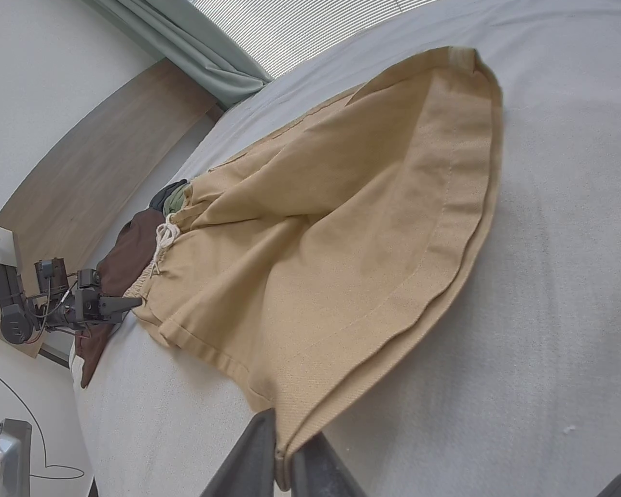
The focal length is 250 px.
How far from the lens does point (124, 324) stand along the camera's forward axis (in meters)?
0.361

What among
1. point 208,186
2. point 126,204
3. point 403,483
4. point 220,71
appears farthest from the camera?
point 220,71

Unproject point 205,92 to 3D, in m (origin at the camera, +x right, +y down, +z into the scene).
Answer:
(-0.554, -0.882, 1.218)

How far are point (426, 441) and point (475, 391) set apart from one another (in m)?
0.028

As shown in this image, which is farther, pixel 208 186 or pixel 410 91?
pixel 208 186

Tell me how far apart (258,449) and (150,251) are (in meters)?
0.489

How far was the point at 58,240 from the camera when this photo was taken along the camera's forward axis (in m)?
0.643

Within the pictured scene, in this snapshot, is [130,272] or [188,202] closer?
[188,202]

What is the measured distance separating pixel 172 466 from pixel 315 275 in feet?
0.608

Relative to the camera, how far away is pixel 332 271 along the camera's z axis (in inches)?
5.74

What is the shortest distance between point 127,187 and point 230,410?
3.563ft

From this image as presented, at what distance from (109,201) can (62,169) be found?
23.9cm

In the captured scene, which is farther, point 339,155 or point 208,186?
point 208,186

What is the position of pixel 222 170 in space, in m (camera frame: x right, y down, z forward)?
(-0.111, -0.103, 0.308)

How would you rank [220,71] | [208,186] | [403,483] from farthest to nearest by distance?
[220,71] > [208,186] > [403,483]

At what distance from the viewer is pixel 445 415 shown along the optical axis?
0.271 ft

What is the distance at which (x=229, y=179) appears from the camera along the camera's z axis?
0.919ft

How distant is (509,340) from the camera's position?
0.086 metres

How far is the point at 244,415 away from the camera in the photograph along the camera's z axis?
0.133 m

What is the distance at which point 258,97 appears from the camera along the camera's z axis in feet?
3.132

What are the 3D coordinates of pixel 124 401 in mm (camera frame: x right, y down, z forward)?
(-225, 182, 219)

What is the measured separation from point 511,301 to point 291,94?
678mm

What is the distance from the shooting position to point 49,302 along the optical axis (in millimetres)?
274
